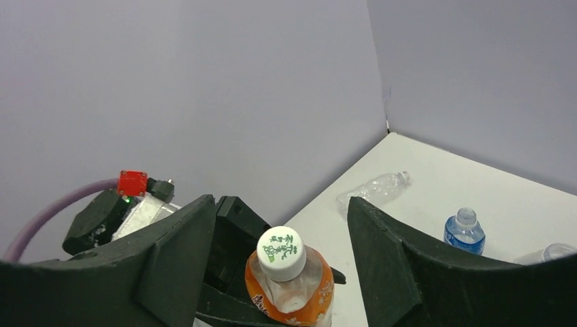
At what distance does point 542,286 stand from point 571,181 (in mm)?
855

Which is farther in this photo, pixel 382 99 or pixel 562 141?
pixel 382 99

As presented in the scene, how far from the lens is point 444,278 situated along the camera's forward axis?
59 mm

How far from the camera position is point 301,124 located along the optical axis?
0.781 meters

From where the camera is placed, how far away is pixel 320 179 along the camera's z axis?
90.4cm

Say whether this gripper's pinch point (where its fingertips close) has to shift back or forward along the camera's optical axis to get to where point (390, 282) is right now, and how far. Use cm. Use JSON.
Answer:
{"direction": "back", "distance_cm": 6.2}

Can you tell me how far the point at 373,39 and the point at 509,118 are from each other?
0.394m

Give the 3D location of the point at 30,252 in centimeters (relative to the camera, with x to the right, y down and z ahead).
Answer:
(-45.7, 16.0, 52.2)

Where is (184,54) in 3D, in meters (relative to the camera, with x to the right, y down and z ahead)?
(-0.190, -0.202, 0.549)

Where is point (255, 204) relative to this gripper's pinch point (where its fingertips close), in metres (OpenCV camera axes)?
(-0.079, 0.090, 0.633)

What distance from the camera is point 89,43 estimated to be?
46.2 cm

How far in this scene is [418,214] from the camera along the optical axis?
29.41 inches

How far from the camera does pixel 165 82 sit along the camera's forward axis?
0.548 meters

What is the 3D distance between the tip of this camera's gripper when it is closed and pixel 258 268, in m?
0.090

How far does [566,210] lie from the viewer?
2.081 ft

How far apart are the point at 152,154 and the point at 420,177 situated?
0.692 m

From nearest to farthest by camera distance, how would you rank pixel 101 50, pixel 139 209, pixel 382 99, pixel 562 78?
pixel 139 209
pixel 101 50
pixel 562 78
pixel 382 99

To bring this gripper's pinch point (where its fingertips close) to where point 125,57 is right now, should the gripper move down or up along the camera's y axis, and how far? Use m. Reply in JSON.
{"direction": "up", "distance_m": 0.197}

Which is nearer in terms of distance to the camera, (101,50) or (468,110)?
(101,50)

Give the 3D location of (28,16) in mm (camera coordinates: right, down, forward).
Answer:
(-363, -207, 411)

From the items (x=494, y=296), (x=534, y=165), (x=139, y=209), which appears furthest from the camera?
(x=534, y=165)

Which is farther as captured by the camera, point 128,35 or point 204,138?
point 204,138

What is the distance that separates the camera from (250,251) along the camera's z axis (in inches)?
10.57

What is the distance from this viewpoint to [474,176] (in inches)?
30.44

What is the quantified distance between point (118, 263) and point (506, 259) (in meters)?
0.748

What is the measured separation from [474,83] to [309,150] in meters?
0.432

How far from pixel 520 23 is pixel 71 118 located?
32.19 inches
